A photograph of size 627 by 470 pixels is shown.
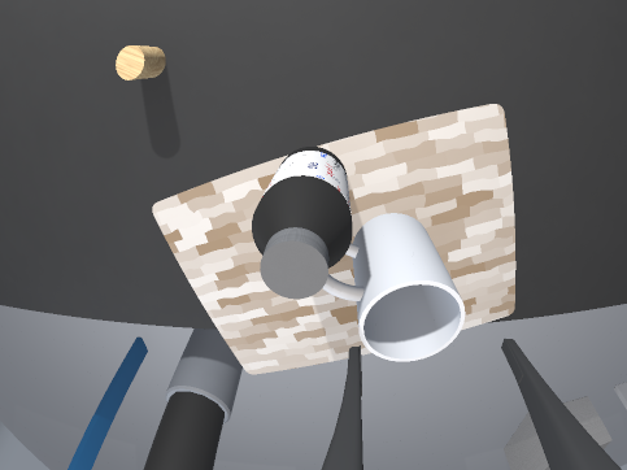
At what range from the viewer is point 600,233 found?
0.263 metres

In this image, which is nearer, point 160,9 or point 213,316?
point 160,9

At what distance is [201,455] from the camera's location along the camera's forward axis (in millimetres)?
300

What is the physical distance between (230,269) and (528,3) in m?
0.342

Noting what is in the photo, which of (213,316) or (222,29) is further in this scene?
(213,316)

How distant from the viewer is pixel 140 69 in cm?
19.7

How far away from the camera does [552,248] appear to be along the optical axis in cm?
27.6

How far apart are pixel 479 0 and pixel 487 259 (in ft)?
0.733

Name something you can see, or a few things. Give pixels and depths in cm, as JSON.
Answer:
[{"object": "cylinder", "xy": [140, 62], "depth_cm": 19.5}, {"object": "bottle", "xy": [303, 222], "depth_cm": 15.6}, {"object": "mug", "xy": [405, 310], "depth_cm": 25.6}]

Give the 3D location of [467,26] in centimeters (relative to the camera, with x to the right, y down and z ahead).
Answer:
(11.0, -15.5, 19.9)

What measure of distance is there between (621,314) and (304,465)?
228.7 cm

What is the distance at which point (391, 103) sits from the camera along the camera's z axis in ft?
0.760

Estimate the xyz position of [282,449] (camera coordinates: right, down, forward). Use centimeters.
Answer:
(-23.2, 140.8, 192.3)

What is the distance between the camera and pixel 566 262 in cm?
28.2

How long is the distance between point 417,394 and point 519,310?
59.66 inches

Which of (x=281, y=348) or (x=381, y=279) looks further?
(x=281, y=348)

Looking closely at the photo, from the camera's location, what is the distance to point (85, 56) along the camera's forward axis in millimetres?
220

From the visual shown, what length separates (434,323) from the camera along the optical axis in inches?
8.93
